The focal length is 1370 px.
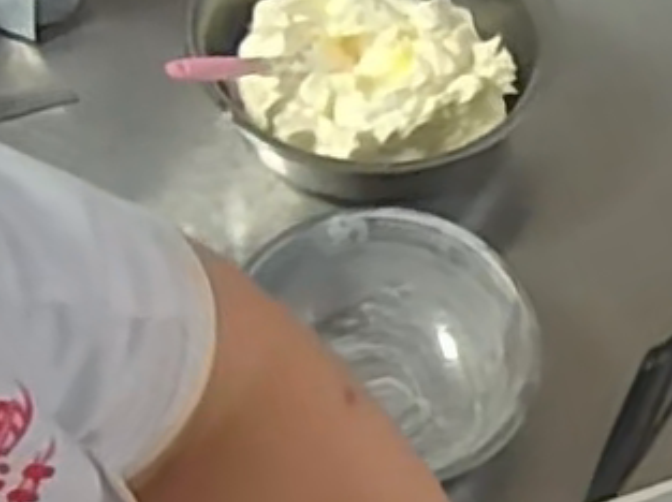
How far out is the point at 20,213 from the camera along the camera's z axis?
376 millimetres

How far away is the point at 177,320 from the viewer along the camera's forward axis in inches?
16.64

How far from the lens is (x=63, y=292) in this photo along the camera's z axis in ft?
1.227

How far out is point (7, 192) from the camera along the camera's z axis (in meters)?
0.377

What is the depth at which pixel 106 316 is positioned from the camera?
15.36 inches

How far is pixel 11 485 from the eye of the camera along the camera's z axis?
0.320m

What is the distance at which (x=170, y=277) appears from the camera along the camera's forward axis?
42.6 centimetres
